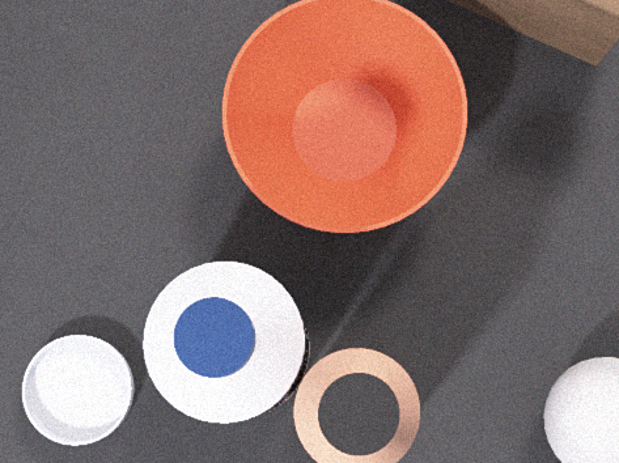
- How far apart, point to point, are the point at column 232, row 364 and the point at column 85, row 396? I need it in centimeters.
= 16
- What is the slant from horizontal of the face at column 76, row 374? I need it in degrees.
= 0
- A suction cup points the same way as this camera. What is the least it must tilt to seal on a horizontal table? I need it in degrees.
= 7
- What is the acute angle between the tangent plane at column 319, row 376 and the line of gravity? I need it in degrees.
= 23
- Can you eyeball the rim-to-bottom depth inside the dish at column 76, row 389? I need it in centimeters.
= 1
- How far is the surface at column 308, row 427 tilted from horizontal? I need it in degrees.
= 67
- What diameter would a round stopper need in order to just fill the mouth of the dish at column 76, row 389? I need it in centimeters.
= 5
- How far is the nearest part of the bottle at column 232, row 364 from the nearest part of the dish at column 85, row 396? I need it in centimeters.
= 2
